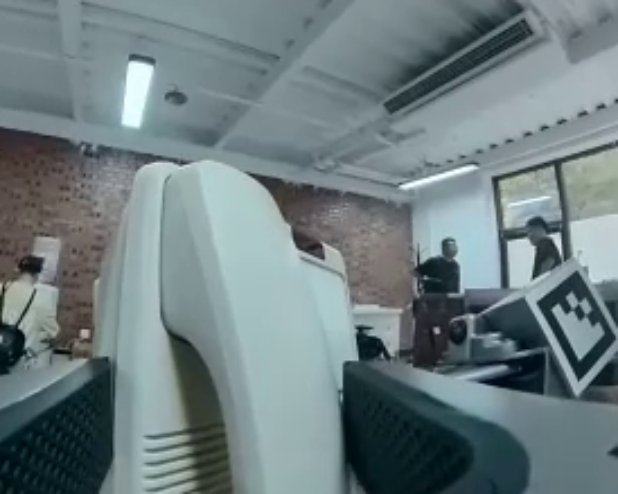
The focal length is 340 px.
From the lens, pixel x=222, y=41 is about 221.5cm away.
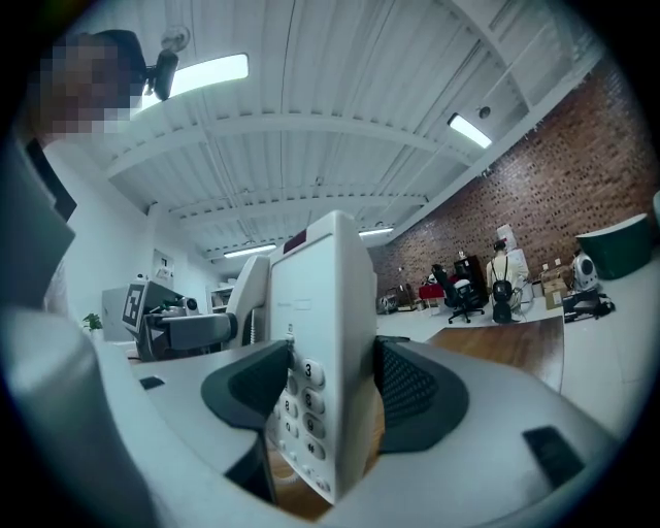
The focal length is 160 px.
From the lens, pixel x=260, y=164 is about 171.2cm away.
